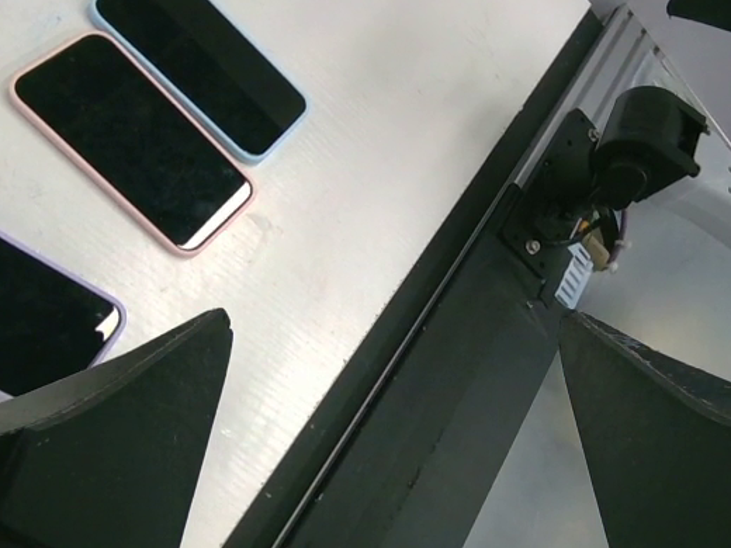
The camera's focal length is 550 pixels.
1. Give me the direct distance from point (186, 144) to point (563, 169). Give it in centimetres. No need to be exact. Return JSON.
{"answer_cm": 33}
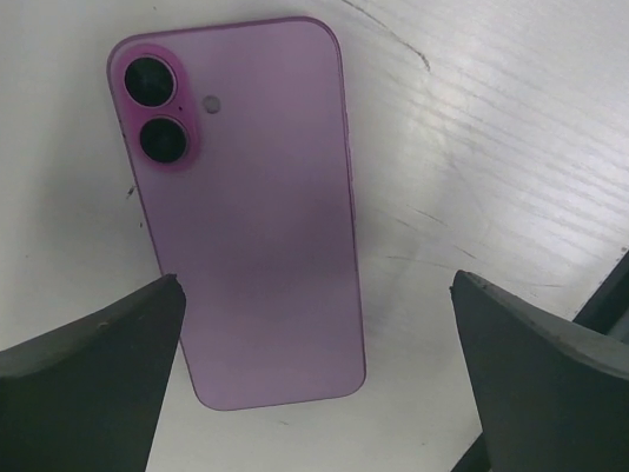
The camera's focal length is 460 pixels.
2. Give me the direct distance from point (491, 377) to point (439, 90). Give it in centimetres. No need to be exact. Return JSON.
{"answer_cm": 9}
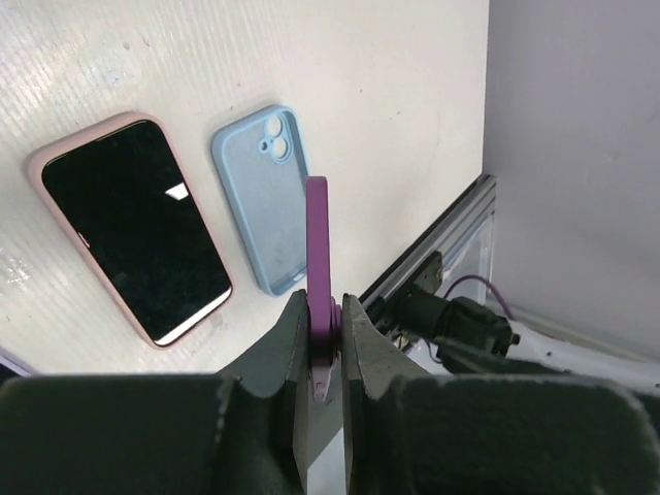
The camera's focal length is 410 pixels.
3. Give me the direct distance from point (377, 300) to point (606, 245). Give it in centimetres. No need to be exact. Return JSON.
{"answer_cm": 42}
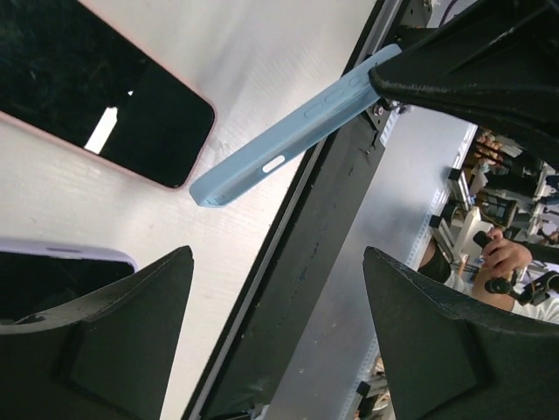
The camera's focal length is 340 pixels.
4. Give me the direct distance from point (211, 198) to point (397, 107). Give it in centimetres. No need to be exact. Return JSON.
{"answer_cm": 36}
